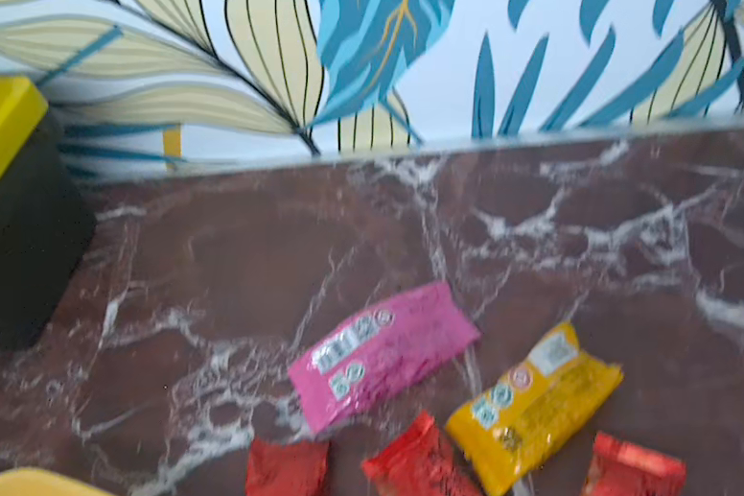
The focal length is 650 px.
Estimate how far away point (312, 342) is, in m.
0.43
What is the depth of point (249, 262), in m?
0.48
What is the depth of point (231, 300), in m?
0.46
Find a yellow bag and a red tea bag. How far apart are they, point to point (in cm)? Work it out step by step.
Yellow bag: at (519, 422), depth ≈ 35.7 cm
Red tea bag: at (634, 478), depth ≈ 33.4 cm
Offset in the image plane ≈ 5.9 cm
Depth offset = 35.7 - 33.4 = 2.3 cm
Distance = sqrt(offset in the image plane^2 + depth offset^2) = sqrt(5.9^2 + 2.3^2) = 6.3 cm
